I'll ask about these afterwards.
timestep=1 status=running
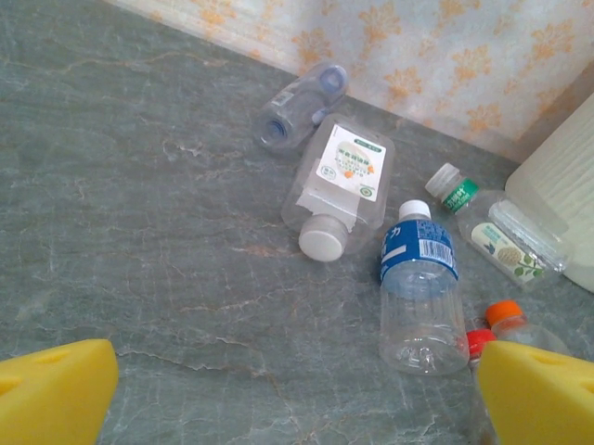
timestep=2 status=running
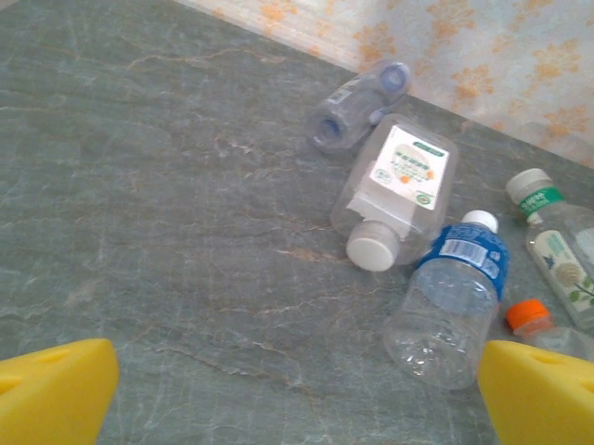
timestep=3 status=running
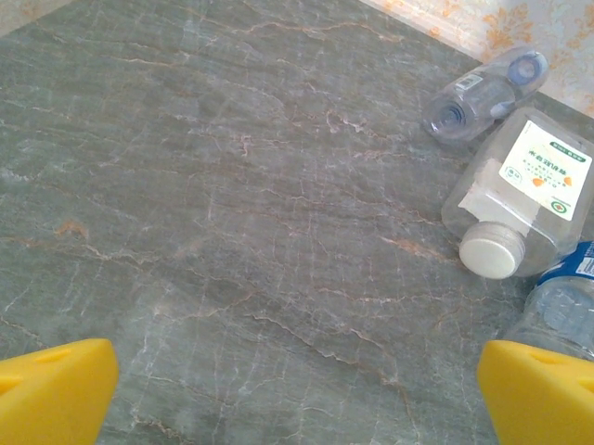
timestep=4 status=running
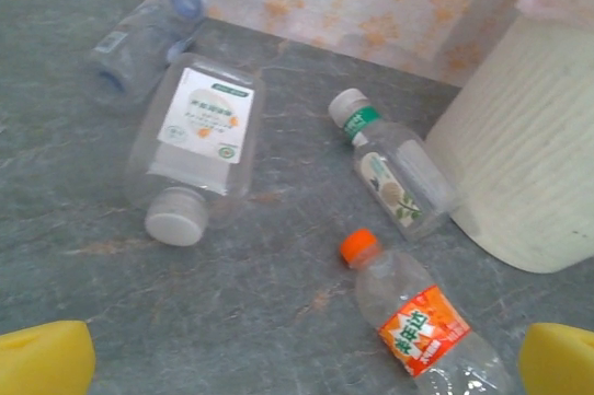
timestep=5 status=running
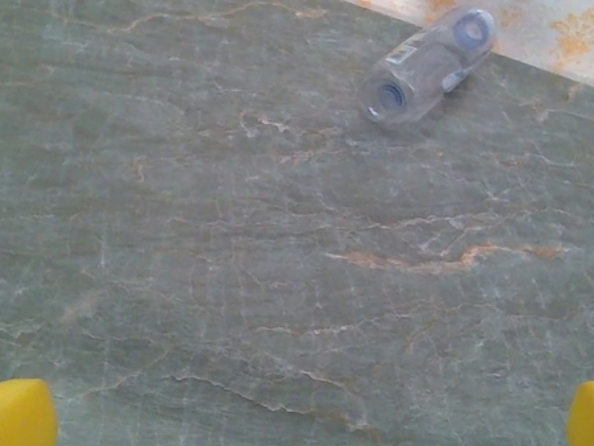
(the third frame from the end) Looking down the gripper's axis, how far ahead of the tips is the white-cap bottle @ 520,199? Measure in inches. 6.9 inches
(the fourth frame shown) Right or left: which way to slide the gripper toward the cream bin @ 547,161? Right
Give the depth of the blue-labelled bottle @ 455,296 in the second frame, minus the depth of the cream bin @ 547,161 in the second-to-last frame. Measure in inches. -4.5 inches
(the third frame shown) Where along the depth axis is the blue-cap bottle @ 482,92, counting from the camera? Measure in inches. 12.6 inches
